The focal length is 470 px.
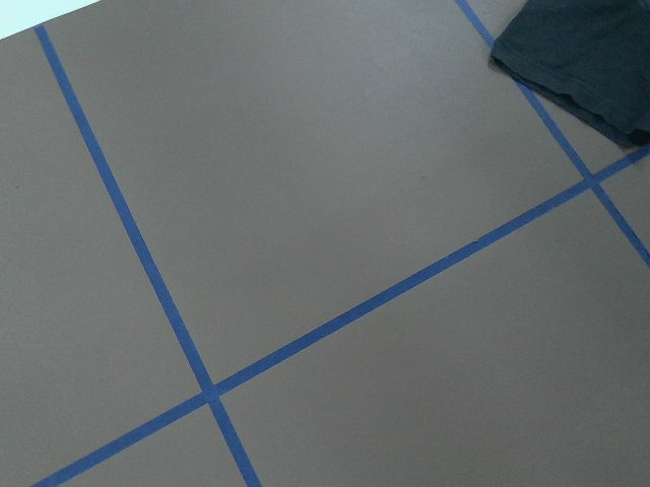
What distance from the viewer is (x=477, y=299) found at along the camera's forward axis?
1.378 ft

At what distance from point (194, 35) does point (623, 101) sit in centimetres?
43.9

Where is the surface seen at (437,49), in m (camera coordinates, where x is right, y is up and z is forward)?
(0.115, 0.203, 0.485)

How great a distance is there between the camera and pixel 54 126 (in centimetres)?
44.1

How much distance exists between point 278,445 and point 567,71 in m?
0.457

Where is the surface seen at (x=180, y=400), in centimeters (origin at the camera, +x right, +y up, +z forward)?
(-11.8, -12.6, 38.5)

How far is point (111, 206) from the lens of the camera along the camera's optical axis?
1.392ft

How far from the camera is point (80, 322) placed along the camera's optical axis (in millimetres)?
397

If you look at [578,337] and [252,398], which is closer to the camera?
[252,398]

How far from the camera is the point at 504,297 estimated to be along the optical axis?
1.383 ft

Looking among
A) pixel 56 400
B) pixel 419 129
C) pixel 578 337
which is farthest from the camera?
pixel 419 129

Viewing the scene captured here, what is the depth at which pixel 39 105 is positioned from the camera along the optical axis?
0.446 m

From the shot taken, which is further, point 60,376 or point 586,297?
point 586,297

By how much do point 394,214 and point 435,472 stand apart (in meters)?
0.221

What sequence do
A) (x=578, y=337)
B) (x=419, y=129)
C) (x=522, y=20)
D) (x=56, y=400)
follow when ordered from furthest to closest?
(x=522, y=20) > (x=419, y=129) > (x=578, y=337) > (x=56, y=400)

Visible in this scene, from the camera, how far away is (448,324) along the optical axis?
0.413 meters

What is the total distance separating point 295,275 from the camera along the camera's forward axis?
41.7 centimetres

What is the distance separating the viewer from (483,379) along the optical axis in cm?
40.2

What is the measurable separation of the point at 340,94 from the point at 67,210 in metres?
0.276

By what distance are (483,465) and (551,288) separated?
165mm

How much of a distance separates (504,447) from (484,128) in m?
0.293

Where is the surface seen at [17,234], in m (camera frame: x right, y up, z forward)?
(-0.270, 0.010, 0.413)
